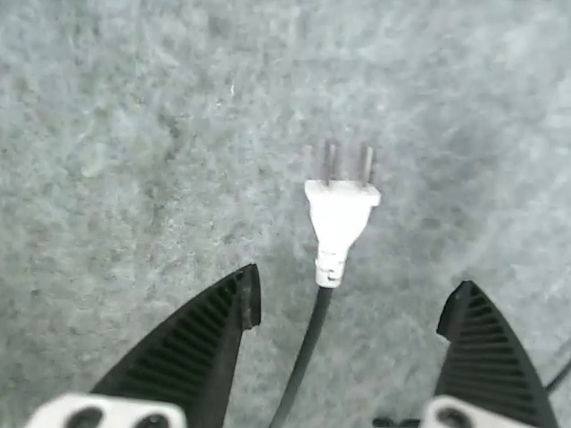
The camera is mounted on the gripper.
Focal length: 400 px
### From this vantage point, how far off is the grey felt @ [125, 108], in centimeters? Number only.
12.5

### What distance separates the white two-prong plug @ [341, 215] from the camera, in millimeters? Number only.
139

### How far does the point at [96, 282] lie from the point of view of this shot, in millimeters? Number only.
148

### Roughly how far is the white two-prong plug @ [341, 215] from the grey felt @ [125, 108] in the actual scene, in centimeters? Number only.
7.7

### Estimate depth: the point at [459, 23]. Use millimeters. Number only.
123

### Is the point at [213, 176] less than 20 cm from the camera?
yes

